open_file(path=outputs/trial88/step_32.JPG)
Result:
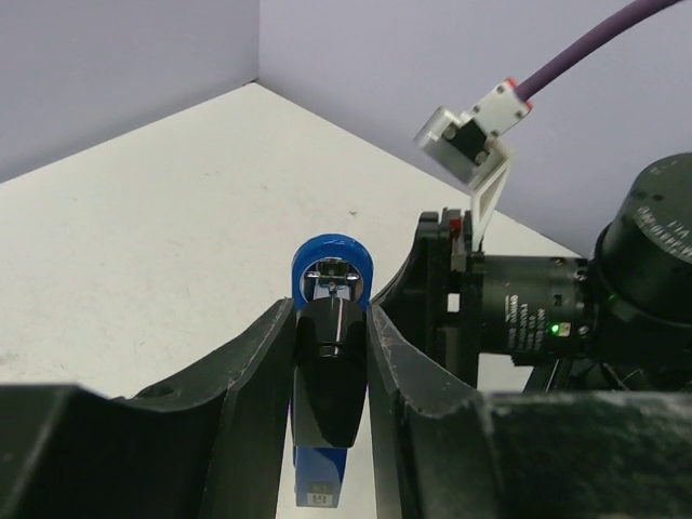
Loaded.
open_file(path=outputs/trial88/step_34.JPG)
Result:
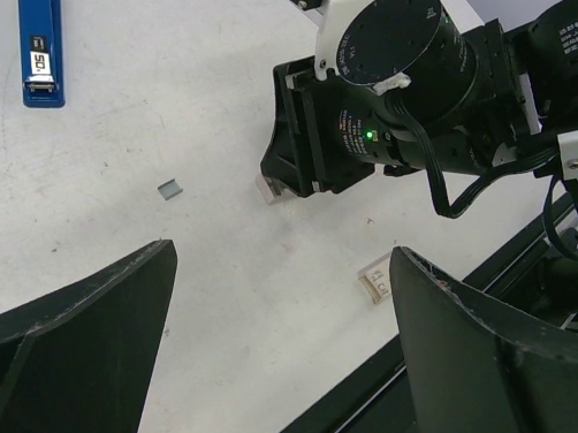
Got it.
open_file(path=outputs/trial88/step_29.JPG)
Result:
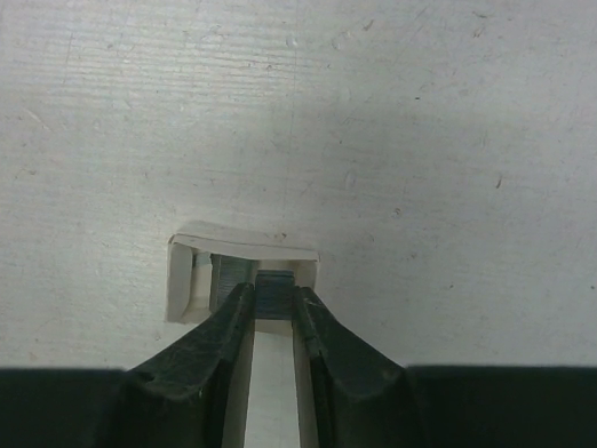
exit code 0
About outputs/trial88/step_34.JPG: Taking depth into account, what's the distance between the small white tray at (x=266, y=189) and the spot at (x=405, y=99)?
~23.7 cm.
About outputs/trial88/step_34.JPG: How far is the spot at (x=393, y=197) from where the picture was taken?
~49.7 cm.
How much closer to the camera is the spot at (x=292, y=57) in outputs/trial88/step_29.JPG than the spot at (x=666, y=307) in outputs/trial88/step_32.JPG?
2.5 cm.
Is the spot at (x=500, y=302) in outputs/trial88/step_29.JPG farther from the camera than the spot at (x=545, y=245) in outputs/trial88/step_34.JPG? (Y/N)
N.
